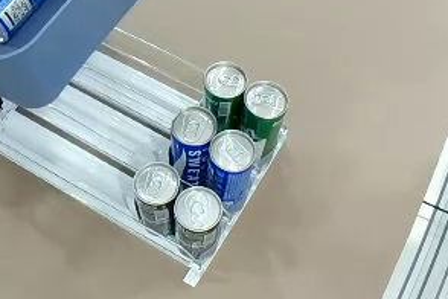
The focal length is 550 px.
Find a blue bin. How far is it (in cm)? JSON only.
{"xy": [48, 34], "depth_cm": 46.7}
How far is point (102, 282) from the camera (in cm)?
69.0
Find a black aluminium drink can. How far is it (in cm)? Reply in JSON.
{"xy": [156, 179], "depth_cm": 60.2}
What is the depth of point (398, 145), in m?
0.75
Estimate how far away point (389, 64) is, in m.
0.80
